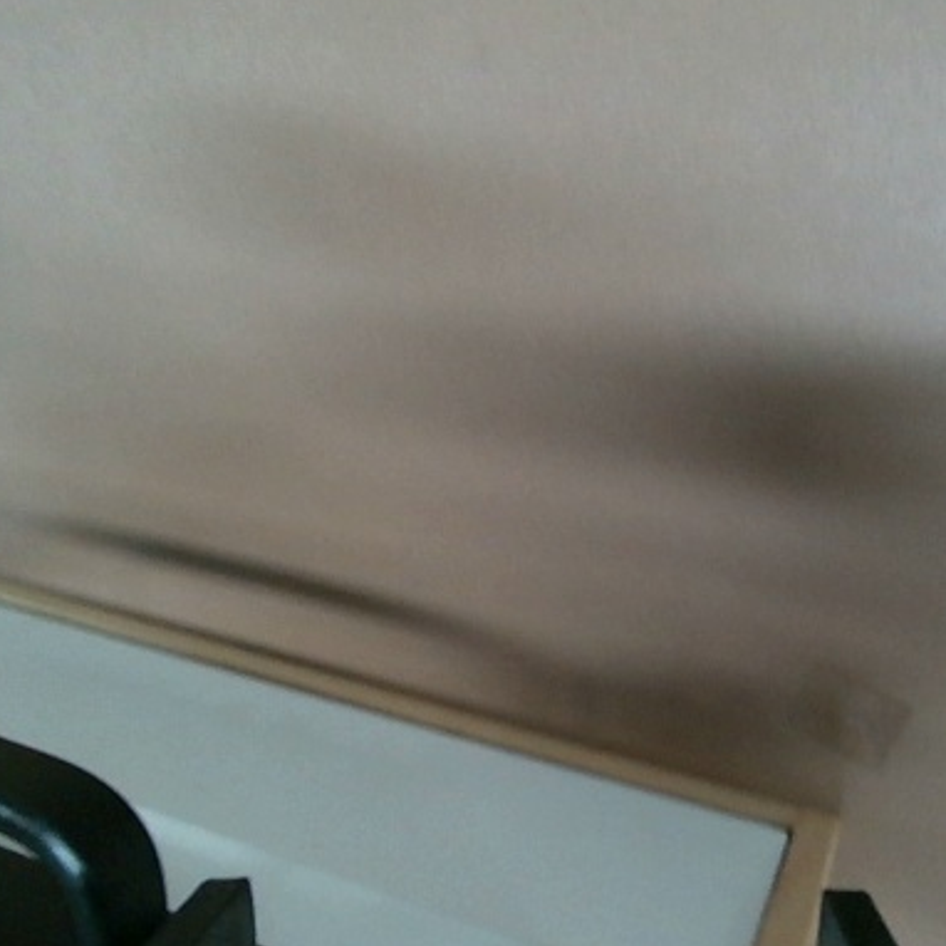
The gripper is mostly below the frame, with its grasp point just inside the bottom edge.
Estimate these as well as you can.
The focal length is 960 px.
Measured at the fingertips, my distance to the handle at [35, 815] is 8.2cm.
